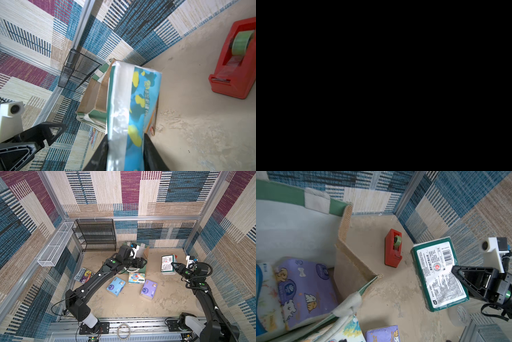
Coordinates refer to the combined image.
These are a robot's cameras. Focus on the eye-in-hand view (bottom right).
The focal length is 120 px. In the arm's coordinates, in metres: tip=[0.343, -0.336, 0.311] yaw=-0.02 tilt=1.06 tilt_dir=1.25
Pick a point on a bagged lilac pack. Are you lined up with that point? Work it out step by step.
Bagged lilac pack: pixel (304, 287)
Where the gripper would land, going straight down: (350, 340)
Gap right in the image ≈ -0.116 m
Gap up in the image ≈ 0.090 m
Image right, in the arm's axes = (cos(yaw), sin(yaw)) = (cos(-0.02), sin(-0.02)) = (1.000, -0.020)
Image up, in the arm's axes = (-sin(yaw), cos(yaw)) = (0.020, 1.000)
Move = gap right × image right + gap up × image up = -0.116 × (1.000, -0.020) + 0.090 × (0.020, 1.000) = (-0.114, 0.092) m
New position = tip + move = (0.343, -0.336) + (-0.114, 0.092) = (0.229, -0.244) m
Length of the move = √((-0.114)² + 0.092²) = 0.146 m
Lined up (within 0.02 m)? 0.146 ≥ 0.02, so no
